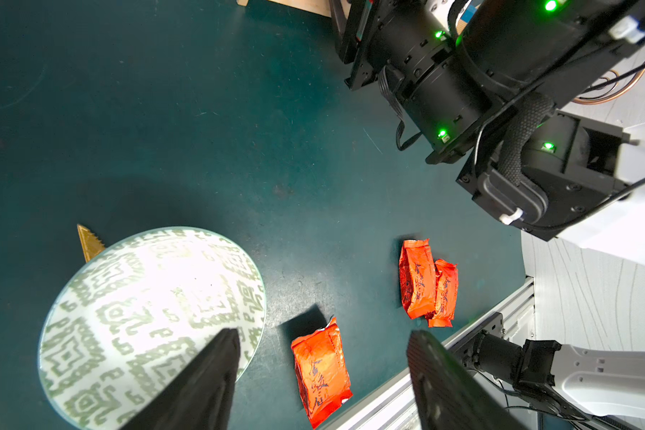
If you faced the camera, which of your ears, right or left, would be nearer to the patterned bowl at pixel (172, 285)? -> right
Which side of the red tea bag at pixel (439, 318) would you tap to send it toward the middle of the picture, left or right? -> right
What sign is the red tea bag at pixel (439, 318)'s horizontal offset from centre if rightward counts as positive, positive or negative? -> positive
